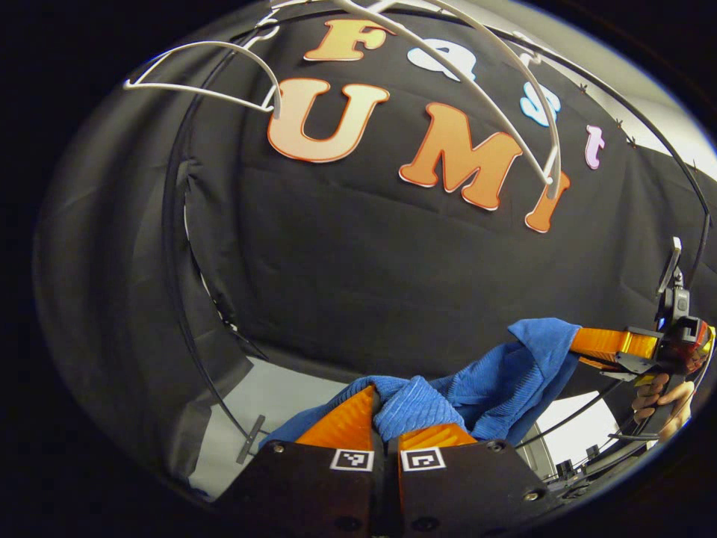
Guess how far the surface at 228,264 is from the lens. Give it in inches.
around 32.2 in
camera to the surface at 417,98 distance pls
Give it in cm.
around 49.9 cm
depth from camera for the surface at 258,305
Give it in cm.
around 91.7 cm
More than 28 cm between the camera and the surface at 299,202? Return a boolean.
true
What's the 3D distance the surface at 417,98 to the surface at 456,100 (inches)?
around 4.8 in
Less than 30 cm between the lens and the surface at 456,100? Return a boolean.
false
